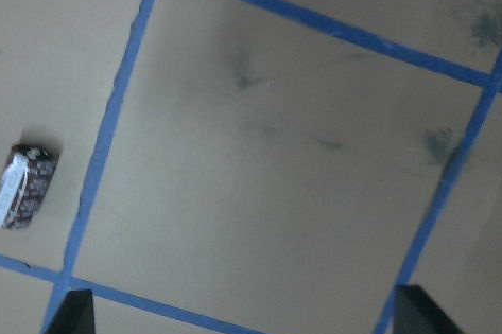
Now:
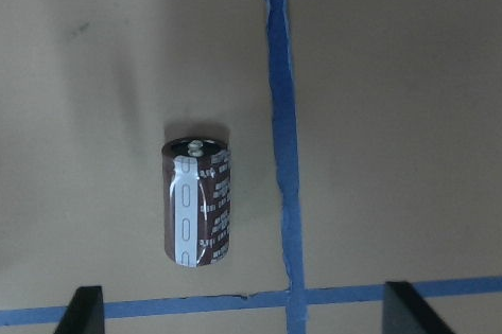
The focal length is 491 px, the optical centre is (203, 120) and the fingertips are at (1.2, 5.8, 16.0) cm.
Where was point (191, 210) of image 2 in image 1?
[13, 190]
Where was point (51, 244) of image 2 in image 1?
out of view
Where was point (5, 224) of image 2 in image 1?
out of view
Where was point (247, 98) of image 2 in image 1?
[81, 136]
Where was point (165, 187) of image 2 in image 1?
[3, 169]
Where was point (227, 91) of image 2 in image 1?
[71, 127]
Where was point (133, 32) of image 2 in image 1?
[27, 67]
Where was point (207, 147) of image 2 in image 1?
[40, 156]
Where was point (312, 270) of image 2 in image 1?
[80, 265]
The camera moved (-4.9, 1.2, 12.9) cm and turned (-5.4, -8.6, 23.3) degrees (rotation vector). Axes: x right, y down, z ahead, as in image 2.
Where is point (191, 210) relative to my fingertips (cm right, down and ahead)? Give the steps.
In image 1: (13, 190)
Lens distortion: small
With the camera's turn undone = (13, 190) rotated by (5.4, 8.6, -23.3) degrees = (125, 194)
Disparity in x = 125 - 191 = -66 px
Pixels from centre = 125 - 203 = -78 px
Depth = (focal length × move right - pixels from centre × move ahead) / disparity = (491 × (-4.9) - (-78) × 12.9) / (-66) = (-2405.9 - (-1006.2)) / (-66) = -1399.7 / (-66) = 21.2 cm
Right of the camera = (x - centre x) × depth / focal length = (191 - 203) × 21.2 / 491 = -0.5 cm
Down from the camera = (y - centre y) × depth / focal length = (210 - 120) × 21.2 / 491 = 3.9 cm
From the fingertips = (right, down, depth) - fingertips = (-0.5, 3.9, 21.2) - (1.2, 5.8, 16.0) = (-1.7, -1.9, 5.2) cm
Between the fingers? no
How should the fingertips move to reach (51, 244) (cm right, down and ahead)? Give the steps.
In image 1: out of view, so can't triangulate
Depth by eye ≈ 24.8 cm
Right of the camera = (x - centre x) × depth / focal length = (51 - 203) × 24.8 / 491 = -7.7 cm
Down from the camera = (y - centre y) × depth / focal length = (244 - 120) × 24.8 / 491 = 6.3 cm
From the fingertips = (right, down, depth) - fingertips = (-7.7, 6.3, 24.8) - (1.2, 5.8, 16.0) = (-8.9, 0.5, 8.8) cm
Between the fingers? no
